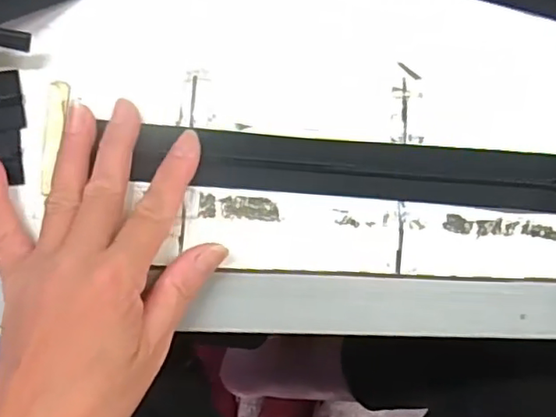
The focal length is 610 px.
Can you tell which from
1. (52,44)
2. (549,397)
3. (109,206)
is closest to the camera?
(109,206)

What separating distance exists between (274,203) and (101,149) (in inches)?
3.60

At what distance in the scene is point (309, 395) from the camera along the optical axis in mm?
695

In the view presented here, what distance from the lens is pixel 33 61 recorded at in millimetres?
318

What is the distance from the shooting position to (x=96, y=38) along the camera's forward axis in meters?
0.325

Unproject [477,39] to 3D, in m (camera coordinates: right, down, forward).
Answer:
(0.111, -0.094, 0.354)

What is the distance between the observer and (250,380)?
2.421 feet

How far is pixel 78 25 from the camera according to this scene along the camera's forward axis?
32.4cm

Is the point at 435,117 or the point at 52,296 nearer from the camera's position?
the point at 52,296

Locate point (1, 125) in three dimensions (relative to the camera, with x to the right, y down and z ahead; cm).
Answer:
(-14.1, -4.1, 30.8)

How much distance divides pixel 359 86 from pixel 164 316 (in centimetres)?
16.1

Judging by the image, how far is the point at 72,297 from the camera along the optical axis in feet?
0.865

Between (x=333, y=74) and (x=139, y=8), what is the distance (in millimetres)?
110

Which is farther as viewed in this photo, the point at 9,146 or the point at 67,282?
the point at 9,146

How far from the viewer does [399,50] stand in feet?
1.126

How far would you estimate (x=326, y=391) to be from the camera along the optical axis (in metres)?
0.678

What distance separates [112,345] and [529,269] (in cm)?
22.0

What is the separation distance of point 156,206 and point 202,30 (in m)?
0.103

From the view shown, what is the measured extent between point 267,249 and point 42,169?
12.3 cm

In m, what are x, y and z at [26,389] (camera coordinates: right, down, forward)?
(-0.109, 0.078, 0.255)

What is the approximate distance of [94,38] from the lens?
0.325 meters

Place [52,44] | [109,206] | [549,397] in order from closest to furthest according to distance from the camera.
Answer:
[109,206] → [52,44] → [549,397]

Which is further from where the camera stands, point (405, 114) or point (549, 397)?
point (549, 397)
